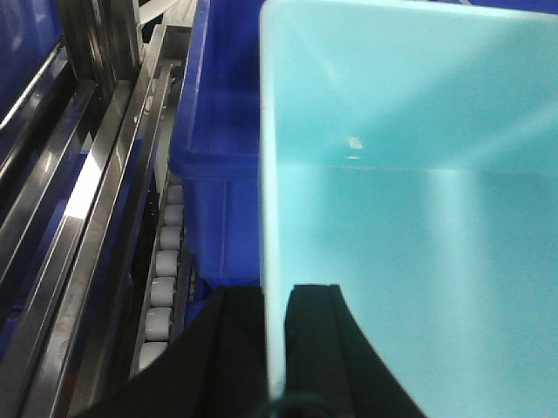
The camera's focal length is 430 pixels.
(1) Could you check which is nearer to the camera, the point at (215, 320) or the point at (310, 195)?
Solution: the point at (215, 320)
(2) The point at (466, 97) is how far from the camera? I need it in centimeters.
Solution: Roughly 24.1cm.
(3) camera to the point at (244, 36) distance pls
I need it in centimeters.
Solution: Estimated at 74.0cm.
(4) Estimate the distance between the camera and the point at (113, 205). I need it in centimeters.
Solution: It's 51.0cm away.
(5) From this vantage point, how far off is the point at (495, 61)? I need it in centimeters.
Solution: I'd say 23.4cm.
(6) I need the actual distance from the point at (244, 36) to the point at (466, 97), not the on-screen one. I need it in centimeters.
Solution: Roughly 56.3cm in a straight line.
